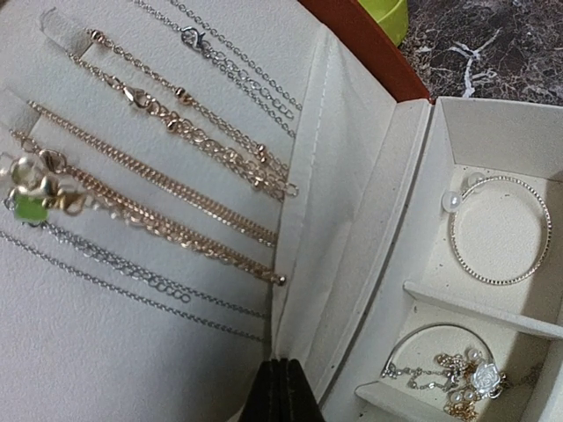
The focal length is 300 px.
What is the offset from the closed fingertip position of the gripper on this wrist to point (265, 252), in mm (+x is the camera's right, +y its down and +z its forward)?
(-6, -40, 10)

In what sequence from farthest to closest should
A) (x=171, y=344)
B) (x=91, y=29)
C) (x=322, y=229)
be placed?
(x=322, y=229) > (x=171, y=344) > (x=91, y=29)

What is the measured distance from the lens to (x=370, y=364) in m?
0.124

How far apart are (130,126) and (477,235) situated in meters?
0.167

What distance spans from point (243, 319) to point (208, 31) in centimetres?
9.7

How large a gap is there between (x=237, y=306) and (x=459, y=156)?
5.65 inches

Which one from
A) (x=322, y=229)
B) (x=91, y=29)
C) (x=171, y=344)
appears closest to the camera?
(x=91, y=29)

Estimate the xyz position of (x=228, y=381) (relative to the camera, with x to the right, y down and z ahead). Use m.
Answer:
(-0.017, 0.061, 0.097)

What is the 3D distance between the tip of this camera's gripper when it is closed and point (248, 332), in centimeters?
1.8

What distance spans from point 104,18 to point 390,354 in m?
0.187

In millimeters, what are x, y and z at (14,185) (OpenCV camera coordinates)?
(-65, -7, 56)

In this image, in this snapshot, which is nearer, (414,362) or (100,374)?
(100,374)

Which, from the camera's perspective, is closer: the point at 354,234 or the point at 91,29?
the point at 91,29

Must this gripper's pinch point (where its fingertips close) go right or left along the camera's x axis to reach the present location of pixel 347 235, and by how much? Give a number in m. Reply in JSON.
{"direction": "right", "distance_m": 0.028}

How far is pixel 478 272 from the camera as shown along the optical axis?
13.0 centimetres

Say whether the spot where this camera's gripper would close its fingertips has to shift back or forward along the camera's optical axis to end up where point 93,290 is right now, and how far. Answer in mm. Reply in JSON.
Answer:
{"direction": "back", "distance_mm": 22}

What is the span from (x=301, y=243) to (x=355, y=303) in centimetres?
3.3

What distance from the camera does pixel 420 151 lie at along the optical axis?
12.2 cm

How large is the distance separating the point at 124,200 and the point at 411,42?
0.278 m

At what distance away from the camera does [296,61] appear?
0.105 meters

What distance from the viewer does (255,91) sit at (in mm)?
97

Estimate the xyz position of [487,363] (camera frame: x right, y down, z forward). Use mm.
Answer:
(102, 72, 106)

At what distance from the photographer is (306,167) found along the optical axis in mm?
109

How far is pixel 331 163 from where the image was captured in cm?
11.4

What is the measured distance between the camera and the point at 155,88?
7.8 cm

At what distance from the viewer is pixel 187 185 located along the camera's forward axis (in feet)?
0.282
